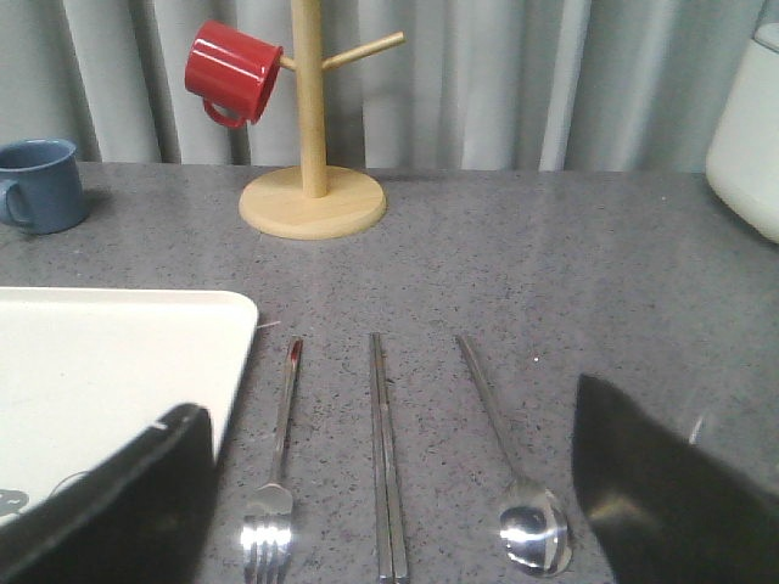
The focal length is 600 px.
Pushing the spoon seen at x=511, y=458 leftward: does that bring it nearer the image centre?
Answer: yes
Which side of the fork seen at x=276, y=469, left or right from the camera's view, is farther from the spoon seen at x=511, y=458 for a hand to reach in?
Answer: left
